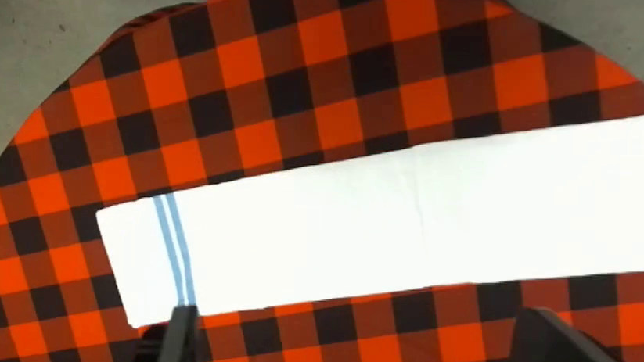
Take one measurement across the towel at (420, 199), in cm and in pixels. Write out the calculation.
True size ≈ 13.7 cm
Edges: (415, 147), (430, 285)
Size in pixels = √((430 − 415)² + (285 − 147)²) = 139 px
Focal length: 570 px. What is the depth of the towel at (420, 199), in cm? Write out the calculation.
Distance from the camera = focal length × true size ÷ size in pixels = 570 × 13.7 ÷ 139 = 56.2 cm
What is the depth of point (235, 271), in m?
0.611
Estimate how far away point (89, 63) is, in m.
0.593
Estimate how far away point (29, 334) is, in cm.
69.4
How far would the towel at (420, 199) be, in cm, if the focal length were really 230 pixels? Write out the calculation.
Distance from the camera = focal length × true size ÷ size in pixels = 230 × 13.7 ÷ 139 = 22.7 cm
